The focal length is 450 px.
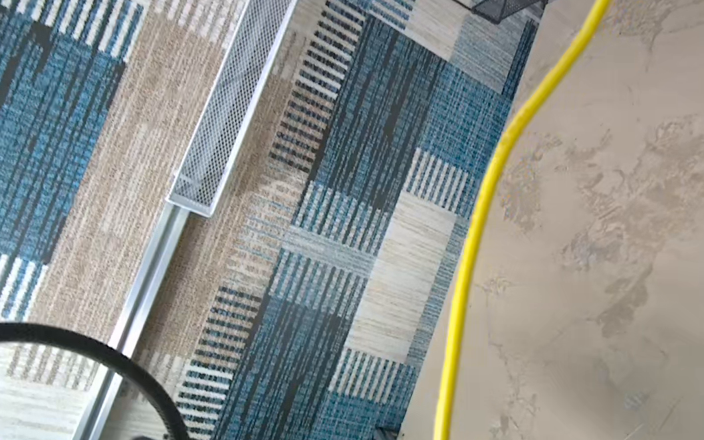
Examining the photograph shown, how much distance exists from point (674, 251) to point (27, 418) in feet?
2.513

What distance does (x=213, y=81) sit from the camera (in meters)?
0.663

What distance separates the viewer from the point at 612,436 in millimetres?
336

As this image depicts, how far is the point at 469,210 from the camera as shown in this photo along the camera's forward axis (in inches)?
29.87

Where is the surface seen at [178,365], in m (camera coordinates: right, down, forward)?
(-0.233, 0.192, 0.687)

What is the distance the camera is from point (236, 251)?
2.261ft

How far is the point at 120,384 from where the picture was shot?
643 millimetres

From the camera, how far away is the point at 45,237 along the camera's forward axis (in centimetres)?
63.6

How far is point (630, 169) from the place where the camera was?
0.407 m

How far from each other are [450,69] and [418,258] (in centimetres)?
29.6

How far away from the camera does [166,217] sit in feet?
2.093

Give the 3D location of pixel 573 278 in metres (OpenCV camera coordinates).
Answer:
(0.231, 0.057, 0.435)

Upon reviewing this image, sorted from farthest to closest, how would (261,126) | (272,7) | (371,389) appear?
(371,389)
(261,126)
(272,7)

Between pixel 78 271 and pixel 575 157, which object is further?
pixel 78 271

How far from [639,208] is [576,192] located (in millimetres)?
93

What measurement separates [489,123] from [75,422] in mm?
721

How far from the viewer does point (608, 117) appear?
1.508ft

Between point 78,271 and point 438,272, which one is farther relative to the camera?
point 438,272

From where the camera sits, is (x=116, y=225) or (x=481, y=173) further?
(x=481, y=173)

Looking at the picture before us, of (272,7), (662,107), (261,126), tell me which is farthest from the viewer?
(261,126)

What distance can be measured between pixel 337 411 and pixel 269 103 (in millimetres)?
460

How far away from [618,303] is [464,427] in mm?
250

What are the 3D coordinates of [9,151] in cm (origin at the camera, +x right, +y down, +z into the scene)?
(-39.3, -7.5, 62.0)
